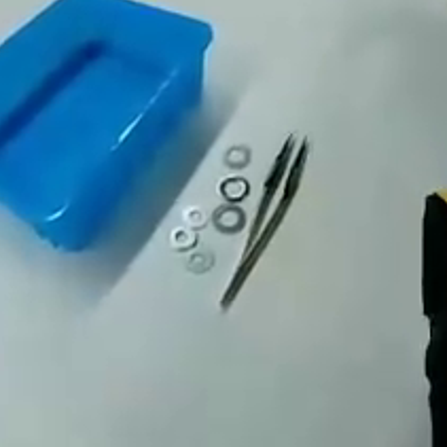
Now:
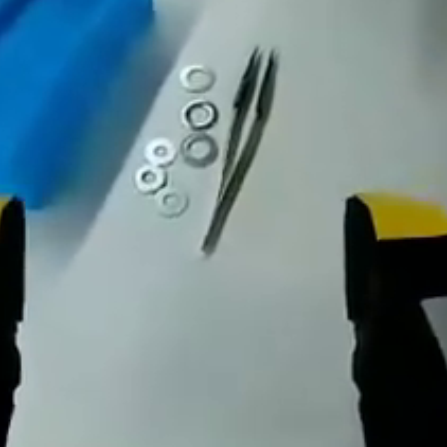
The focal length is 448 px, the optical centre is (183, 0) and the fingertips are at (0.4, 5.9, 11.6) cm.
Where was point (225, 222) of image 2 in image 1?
[243, 283]
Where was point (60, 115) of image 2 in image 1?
[113, 175]
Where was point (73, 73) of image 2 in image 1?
[130, 140]
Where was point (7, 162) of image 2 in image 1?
[58, 207]
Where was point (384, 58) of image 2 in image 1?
[406, 152]
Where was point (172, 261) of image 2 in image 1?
[193, 314]
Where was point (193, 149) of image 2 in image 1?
[224, 217]
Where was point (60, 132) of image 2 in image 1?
[110, 189]
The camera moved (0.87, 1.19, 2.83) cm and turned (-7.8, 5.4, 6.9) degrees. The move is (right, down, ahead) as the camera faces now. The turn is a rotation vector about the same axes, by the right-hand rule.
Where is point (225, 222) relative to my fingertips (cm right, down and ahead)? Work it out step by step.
Match in image 1: (243, 283)
Lens distortion: too large to triangulate
Depth by eye ≈ 18.8 cm
Right of the camera ≈ 1.9 cm
Down from the camera ≈ 10.2 cm
From the fingertips = (right, down, depth) − fingertips = (1.9, 10.2, 18.8) − (0.4, 5.9, 11.6) = (1.5, 4.3, 7.2) cm
Is that point where the fingertips would close? no
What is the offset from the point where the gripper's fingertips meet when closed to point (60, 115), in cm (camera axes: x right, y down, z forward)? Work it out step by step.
Match in image 1: (113, 175)
Lens distortion: too large to triangulate
Depth by eye ≈ 19.8 cm
Right of the camera ≈ -5.7 cm
Down from the camera ≈ 5.4 cm
From the fingertips = (right, down, depth) − fingertips = (-5.7, 5.4, 19.8) − (0.4, 5.9, 11.6) = (-6.1, -0.5, 8.2) cm
Is that point where the fingertips would close? no
